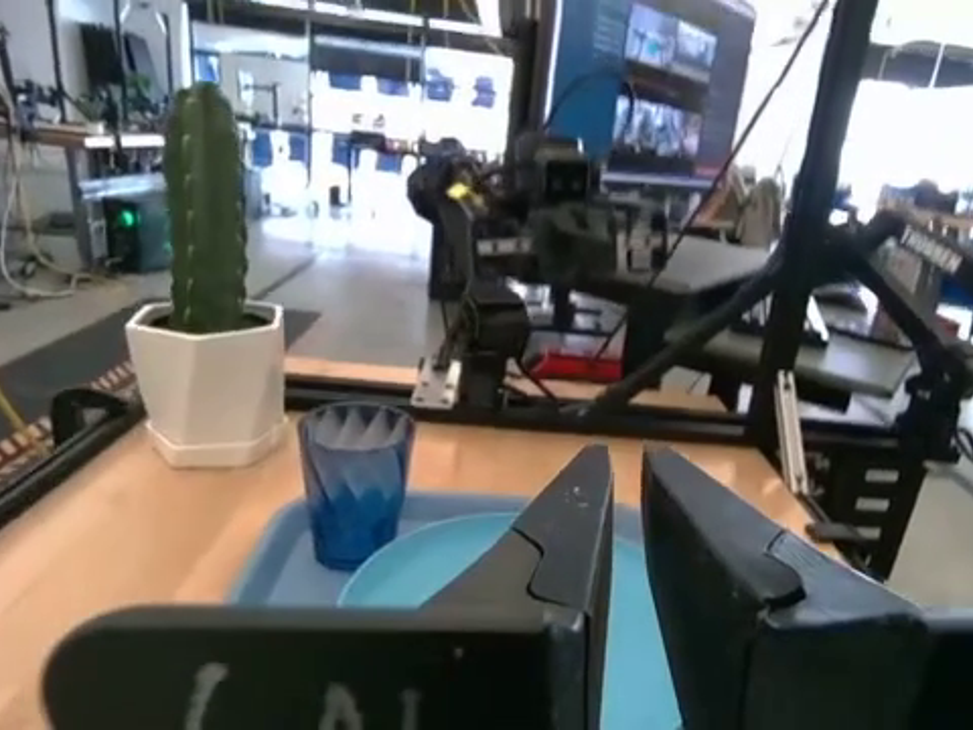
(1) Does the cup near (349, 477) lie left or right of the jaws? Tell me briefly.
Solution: Left for the cup near (349, 477).
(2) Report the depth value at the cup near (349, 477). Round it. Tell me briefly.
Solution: Maybe 18 in.
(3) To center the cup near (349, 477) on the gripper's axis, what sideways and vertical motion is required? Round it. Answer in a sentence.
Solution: Move the gripper 6 in to the left and 7 in down.
